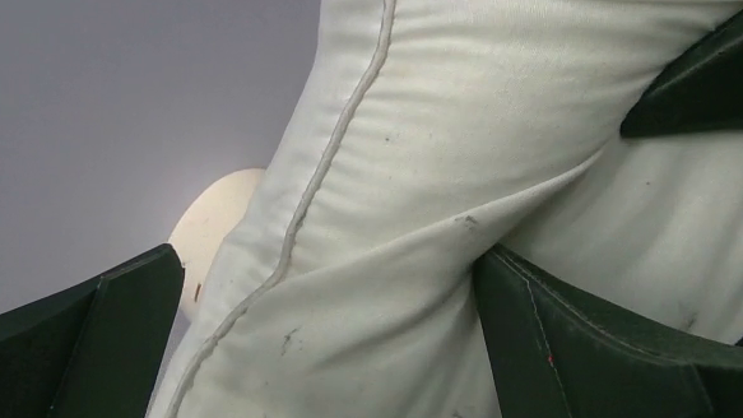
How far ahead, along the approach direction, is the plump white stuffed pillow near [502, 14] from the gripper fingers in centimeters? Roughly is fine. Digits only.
2
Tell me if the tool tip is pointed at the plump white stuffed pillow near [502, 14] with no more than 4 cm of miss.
Nope.
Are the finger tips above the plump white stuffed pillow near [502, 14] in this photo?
Nope.
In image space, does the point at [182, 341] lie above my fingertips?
Nope.
